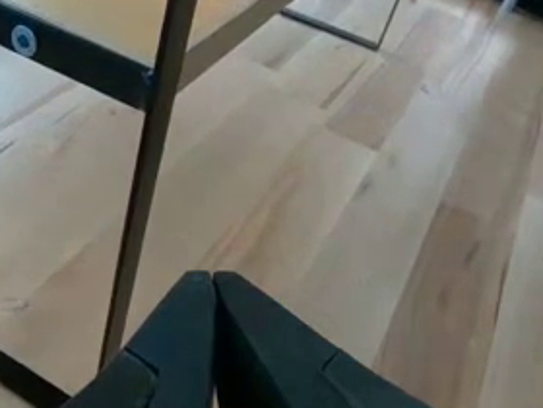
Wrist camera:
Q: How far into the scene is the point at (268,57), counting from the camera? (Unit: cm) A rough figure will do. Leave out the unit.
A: 47
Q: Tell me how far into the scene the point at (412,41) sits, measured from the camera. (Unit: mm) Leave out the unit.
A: 555
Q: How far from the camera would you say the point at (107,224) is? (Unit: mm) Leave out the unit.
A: 296
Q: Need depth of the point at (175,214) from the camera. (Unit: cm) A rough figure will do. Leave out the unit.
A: 32
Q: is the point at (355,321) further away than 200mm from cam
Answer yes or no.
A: yes
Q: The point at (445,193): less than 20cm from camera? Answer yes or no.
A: no
